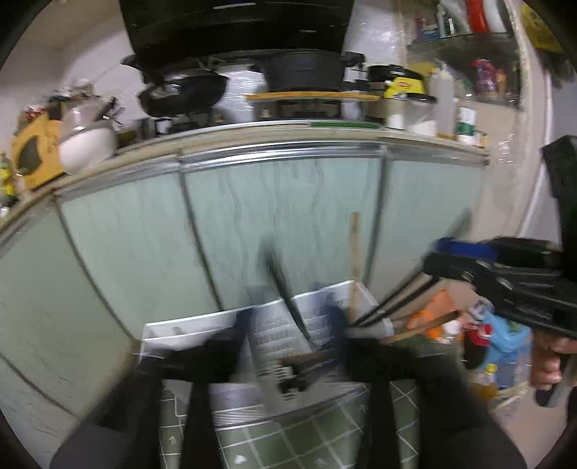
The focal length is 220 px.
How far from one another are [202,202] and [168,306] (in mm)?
383

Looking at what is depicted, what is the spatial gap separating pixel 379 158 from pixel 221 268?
47.6cm

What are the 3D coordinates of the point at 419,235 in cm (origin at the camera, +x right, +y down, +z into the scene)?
(38.6, -1.2, 57.3)

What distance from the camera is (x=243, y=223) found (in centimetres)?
50.2

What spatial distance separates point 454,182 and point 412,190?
177 millimetres

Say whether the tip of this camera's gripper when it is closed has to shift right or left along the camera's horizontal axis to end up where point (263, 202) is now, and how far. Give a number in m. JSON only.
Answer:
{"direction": "left", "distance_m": 0.053}

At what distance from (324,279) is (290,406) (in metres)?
0.428

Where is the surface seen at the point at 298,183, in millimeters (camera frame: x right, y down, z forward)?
(22, -121, 468)

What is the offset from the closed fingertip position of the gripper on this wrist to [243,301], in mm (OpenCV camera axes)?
(-131, 149, 500)

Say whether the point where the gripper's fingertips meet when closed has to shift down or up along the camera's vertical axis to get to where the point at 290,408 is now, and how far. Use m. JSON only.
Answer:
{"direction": "down", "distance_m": 0.179}

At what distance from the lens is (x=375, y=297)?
684mm

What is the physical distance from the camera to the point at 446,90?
42.2 centimetres

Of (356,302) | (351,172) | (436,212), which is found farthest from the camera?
(436,212)

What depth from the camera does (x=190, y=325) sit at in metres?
0.193

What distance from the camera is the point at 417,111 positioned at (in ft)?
1.521

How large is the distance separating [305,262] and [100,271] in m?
0.642

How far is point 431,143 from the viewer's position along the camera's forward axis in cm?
43.7

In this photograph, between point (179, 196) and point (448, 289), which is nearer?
point (179, 196)

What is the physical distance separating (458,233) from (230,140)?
0.760 meters

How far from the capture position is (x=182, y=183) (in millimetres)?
429

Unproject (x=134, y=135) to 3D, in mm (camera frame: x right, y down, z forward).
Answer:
(-536, -361, 574)

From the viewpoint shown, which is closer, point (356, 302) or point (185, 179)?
point (356, 302)

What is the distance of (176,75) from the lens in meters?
0.432

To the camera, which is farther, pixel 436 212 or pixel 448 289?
pixel 448 289

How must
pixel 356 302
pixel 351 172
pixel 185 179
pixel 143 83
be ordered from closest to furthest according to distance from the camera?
pixel 356 302 → pixel 185 179 → pixel 351 172 → pixel 143 83

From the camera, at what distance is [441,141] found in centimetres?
43.9

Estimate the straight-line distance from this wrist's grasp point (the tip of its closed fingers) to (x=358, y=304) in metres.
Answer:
0.140
